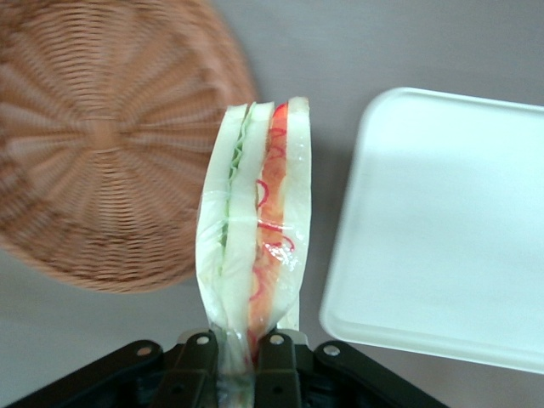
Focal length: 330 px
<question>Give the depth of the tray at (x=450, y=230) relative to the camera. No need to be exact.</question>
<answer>approx. 32 cm</answer>
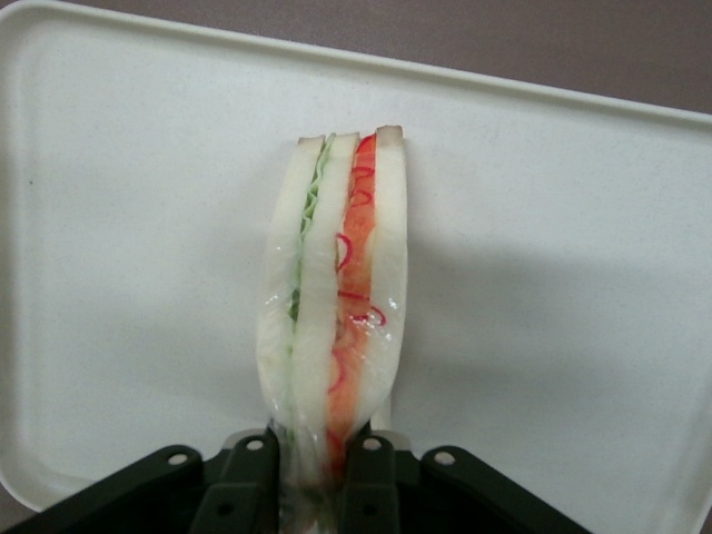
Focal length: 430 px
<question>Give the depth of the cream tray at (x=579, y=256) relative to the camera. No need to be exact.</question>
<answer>approx. 20 cm</answer>
